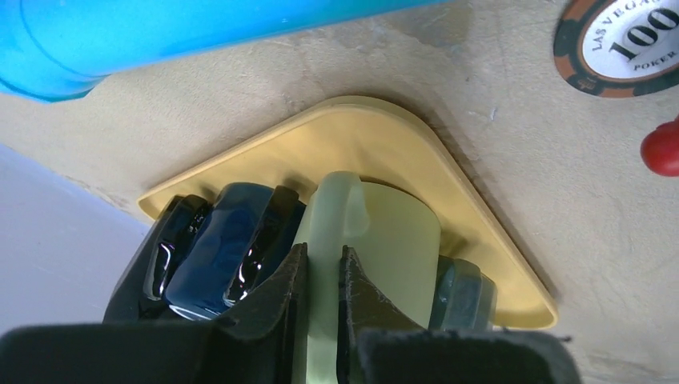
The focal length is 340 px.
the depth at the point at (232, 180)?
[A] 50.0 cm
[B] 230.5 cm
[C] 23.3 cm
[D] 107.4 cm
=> C
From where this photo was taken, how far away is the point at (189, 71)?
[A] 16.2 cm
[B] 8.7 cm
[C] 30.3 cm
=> A
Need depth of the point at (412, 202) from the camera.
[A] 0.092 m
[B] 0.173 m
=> B
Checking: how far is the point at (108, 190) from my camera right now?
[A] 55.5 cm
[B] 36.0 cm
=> B
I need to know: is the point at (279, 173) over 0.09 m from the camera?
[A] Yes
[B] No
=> A
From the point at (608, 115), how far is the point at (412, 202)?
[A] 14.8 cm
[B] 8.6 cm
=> B
